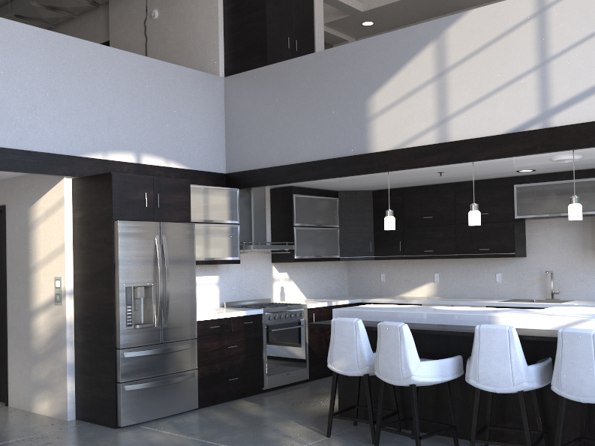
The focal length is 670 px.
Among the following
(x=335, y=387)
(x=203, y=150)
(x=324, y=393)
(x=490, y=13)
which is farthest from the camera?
(x=203, y=150)

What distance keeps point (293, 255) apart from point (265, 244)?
0.45m

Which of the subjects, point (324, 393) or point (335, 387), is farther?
point (324, 393)

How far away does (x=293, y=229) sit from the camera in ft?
26.0

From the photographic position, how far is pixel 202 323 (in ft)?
20.8

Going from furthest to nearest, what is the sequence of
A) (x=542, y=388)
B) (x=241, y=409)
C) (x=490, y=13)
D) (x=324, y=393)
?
(x=324, y=393) → (x=241, y=409) → (x=490, y=13) → (x=542, y=388)

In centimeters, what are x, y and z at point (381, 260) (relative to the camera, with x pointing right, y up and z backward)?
(113, -51, -895)

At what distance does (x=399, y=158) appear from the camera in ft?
20.0

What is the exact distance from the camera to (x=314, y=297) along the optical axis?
8.72 meters

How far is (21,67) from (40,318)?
90.0 inches

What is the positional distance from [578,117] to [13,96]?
4620 mm

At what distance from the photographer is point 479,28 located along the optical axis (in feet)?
18.5

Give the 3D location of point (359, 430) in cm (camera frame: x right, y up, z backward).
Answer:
(51, -169, -535)

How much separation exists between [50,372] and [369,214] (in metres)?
4.35

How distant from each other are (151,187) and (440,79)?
9.02 feet

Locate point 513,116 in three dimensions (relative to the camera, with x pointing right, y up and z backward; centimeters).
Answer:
(176, 87, -543)

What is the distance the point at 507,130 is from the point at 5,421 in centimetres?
507

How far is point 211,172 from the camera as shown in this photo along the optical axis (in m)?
7.39

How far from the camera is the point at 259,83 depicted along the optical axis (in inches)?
287

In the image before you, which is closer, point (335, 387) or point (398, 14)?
point (335, 387)

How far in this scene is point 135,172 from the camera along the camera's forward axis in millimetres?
6615

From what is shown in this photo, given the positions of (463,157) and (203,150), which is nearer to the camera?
(463,157)

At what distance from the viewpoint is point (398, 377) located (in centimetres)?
460
